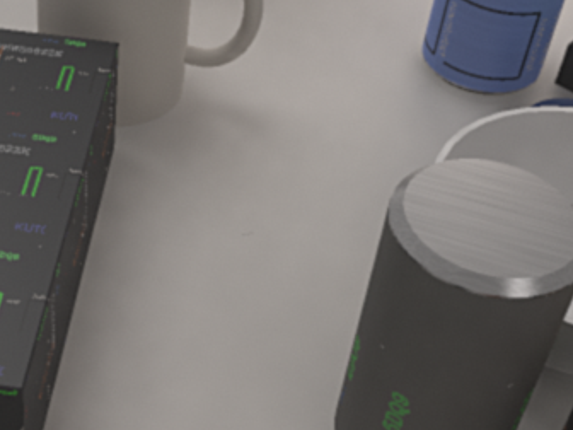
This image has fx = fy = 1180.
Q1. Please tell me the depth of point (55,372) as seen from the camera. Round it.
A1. Around 0.47 meters.

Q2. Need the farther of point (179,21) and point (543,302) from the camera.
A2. Point (179,21).

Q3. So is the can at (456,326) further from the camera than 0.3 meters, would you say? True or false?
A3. True.

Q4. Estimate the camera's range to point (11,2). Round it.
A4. Around 0.67 meters.

